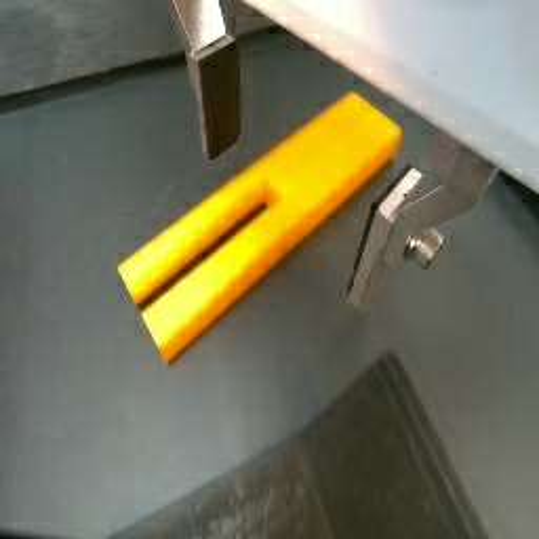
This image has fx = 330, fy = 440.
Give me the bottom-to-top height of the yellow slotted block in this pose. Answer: approximately 16 mm
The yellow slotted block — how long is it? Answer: approximately 145 mm
